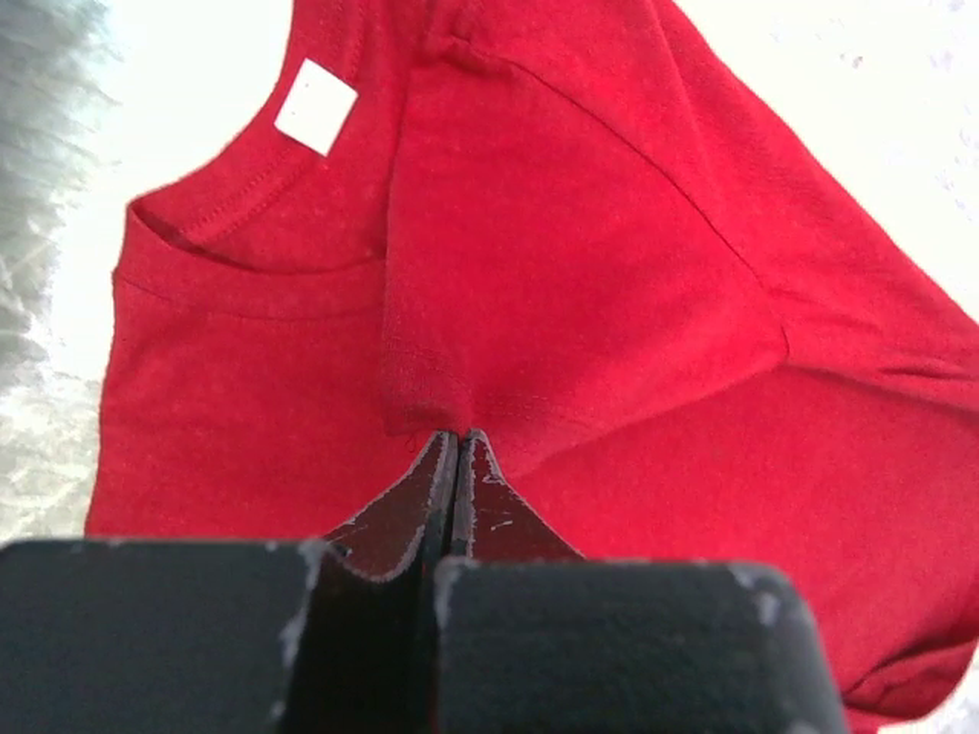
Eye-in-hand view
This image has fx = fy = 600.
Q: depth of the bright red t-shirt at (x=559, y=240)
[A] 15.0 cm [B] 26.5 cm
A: B
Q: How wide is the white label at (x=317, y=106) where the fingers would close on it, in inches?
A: 0.8 in
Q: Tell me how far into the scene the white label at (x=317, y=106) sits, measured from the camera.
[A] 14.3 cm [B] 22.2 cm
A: B
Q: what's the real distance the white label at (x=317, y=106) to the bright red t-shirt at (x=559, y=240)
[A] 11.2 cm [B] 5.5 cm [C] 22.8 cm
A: A
